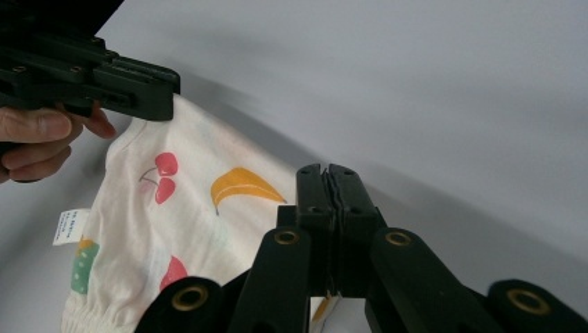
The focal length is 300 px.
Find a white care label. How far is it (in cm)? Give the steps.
Pixel: (72, 218)
Edge pixels: (67, 244), (75, 210)
Span in the image = √((75 - 67)² + (244 - 210)²) = 35 px
Physical span ≈ 2.7 cm
Distance = focal length · physical span / span in the image = 300 · 2.7 / 35 = 23.1 cm
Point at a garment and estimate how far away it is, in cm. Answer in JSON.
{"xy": [194, 189], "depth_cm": 16.1}
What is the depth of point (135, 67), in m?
0.177
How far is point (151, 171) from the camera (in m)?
0.176
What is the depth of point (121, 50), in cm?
35.8
